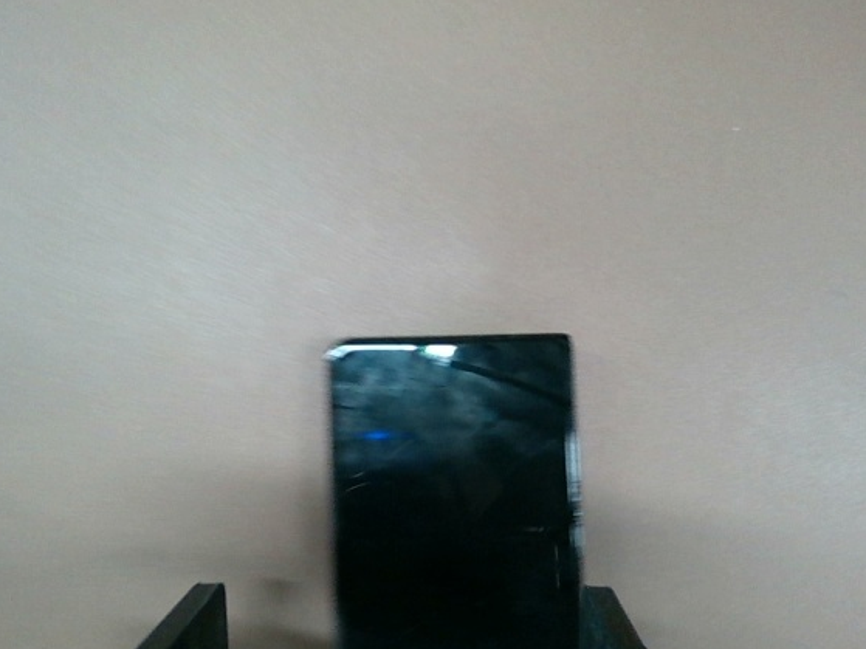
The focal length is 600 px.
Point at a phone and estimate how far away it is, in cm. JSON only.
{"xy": [454, 522], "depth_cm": 16.1}
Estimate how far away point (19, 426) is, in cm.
16.5
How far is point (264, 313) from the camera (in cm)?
17.3
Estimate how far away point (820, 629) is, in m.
0.19
